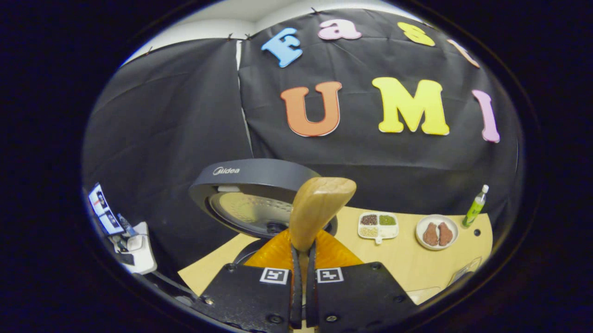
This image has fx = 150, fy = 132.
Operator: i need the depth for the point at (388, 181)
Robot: 592mm
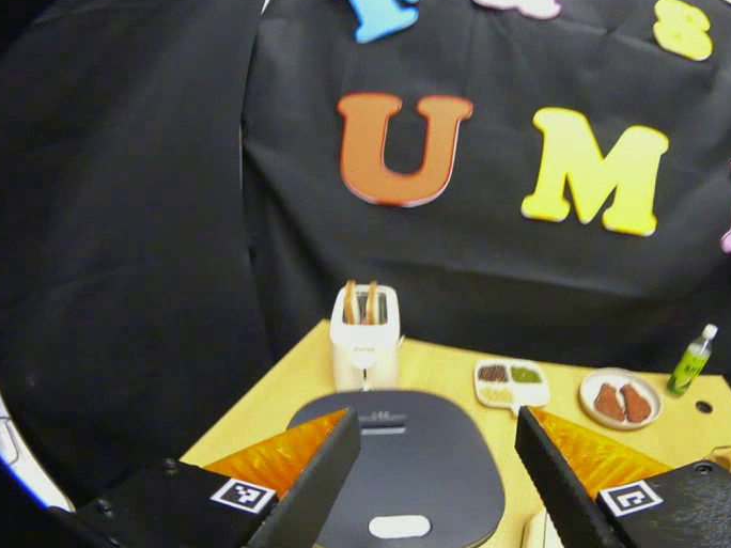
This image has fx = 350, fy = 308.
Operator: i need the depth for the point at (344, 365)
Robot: 539mm
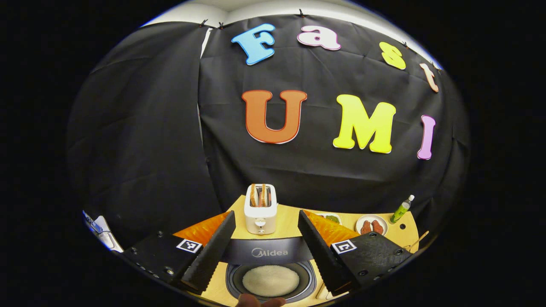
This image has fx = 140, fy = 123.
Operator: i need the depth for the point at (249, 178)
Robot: 739mm
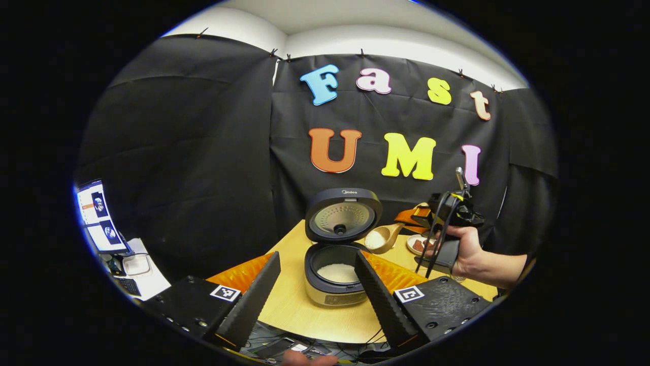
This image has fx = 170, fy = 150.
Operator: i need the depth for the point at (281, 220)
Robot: 1108mm
